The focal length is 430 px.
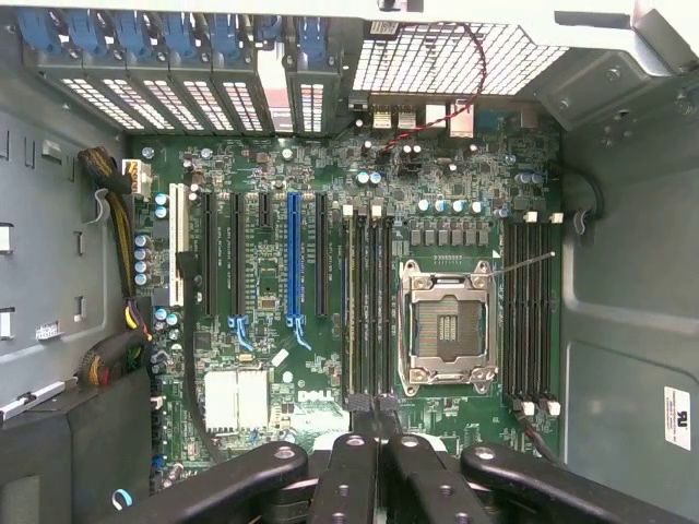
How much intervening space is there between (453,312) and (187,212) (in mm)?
210

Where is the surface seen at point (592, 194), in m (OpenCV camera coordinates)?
(0.174, -0.052, 0.303)

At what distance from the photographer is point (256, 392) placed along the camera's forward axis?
309 millimetres

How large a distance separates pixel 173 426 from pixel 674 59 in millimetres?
368

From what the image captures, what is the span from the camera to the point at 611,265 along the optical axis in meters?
0.288

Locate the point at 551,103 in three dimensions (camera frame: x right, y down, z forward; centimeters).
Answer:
(13.0, -10.6, 27.4)

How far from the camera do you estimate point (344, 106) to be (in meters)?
0.304

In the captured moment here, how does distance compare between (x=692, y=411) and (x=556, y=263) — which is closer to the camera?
(x=692, y=411)

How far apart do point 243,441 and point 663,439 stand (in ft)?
0.880

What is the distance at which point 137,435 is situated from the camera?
26.7 centimetres

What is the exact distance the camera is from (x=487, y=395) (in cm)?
33.2

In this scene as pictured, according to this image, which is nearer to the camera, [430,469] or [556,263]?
[430,469]

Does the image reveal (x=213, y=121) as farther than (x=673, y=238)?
Yes

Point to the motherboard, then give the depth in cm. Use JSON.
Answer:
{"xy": [274, 328], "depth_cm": 31.9}

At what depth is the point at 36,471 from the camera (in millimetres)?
185

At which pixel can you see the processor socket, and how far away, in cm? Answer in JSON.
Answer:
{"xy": [449, 328], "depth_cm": 32.7}

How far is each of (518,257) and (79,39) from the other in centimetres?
30.3

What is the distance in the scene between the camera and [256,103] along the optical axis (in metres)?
0.252

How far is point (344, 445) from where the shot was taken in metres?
0.103
